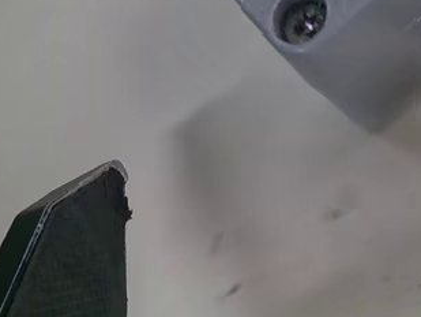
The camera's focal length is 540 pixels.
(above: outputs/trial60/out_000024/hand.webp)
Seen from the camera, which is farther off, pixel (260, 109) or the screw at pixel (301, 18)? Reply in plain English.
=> Of pixel (260, 109) and the screw at pixel (301, 18), the camera is farther from pixel (260, 109).
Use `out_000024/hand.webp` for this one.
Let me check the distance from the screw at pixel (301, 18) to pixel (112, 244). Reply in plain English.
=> As the crow flies, the screw at pixel (301, 18) to pixel (112, 244) is 5.4 cm.
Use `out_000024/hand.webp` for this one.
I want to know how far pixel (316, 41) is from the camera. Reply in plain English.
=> Pixel (316, 41) lies at roughly 6.9 cm from the camera.
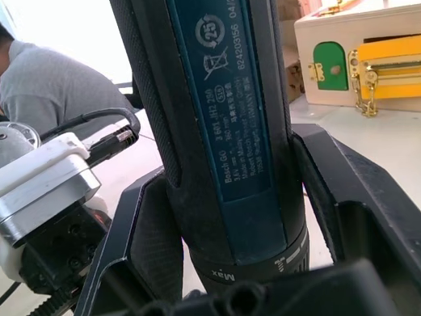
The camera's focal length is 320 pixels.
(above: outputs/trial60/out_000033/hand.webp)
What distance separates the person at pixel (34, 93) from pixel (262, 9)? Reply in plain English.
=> The real-world distance between the person at pixel (34, 93) and pixel (262, 9) is approximately 91.1 cm.
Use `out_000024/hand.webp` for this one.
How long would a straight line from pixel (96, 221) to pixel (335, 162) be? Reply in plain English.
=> The estimated distance from pixel (335, 162) to pixel (96, 221) is 4.8 cm.
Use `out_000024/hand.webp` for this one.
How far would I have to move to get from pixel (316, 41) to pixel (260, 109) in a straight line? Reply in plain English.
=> From pixel (316, 41) to pixel (260, 109) it is 4.8 cm.
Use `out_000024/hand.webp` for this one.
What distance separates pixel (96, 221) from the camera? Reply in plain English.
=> The estimated depth of pixel (96, 221) from the camera is 9.7 cm.
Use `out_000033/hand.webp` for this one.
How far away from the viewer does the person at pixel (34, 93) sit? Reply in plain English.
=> The person at pixel (34, 93) is at a depth of 82.4 cm.
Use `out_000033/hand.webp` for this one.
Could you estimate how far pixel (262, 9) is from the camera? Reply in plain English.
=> The estimated depth of pixel (262, 9) from the camera is 6.1 cm.
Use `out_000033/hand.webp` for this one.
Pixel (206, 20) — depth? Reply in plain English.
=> The estimated depth of pixel (206, 20) from the camera is 5.8 cm.
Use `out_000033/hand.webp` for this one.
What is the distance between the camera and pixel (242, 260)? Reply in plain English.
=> Relative to the camera, pixel (242, 260) sits at a depth of 8.0 cm.
